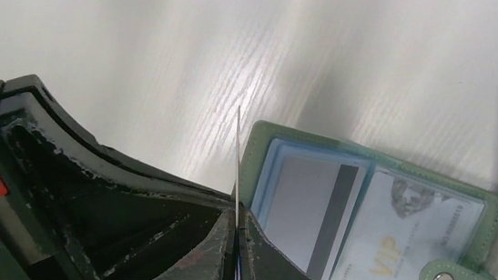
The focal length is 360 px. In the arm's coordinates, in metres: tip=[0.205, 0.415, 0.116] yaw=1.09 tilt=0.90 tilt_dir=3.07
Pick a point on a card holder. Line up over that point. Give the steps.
Card holder: at (363, 219)
Spot straight below the gripper: (286, 198)
Offset right in the picture ~ 0.037 m
Offset up in the picture ~ -0.015 m
Picture right, in the arm's axes = (cos(yaw), sin(yaw)) = (cos(1.09), sin(1.09)) = (0.462, 0.887)
Picture up, in the arm's axes = (-sin(yaw), cos(yaw)) = (-0.887, 0.462)
Move = offset right * picture right + offset up * picture up = 0.037 * (0.462, 0.887) + (-0.015) * (-0.887, 0.462) = (0.030, 0.026) m
Target = tip + move = (0.205, 0.415) + (0.030, 0.026) = (0.235, 0.441) m
Length of the move = sqrt(0.030**2 + 0.026**2) = 0.040 m
Lined up already (within 0.02 m)? 0.040 >= 0.02, so no
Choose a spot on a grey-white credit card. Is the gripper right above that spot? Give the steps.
Grey-white credit card: at (410, 224)
Spot straight below the gripper: (286, 198)
Offset right in the picture ~ 0.064 m
Offset up in the picture ~ -0.016 m
Picture right, in the arm's axes = (cos(yaw), sin(yaw)) = (cos(1.09), sin(1.09)) = (0.462, 0.887)
Picture up, in the arm's axes = (-sin(yaw), cos(yaw)) = (-0.887, 0.462)
Move = offset right * picture right + offset up * picture up = 0.064 * (0.462, 0.887) + (-0.016) * (-0.887, 0.462) = (0.044, 0.049) m
Target = tip + move = (0.205, 0.415) + (0.044, 0.049) = (0.249, 0.464) m
Length of the move = sqrt(0.044**2 + 0.049**2) = 0.066 m
Lined up (within 0.02 m)? 0.066 >= 0.02, so no
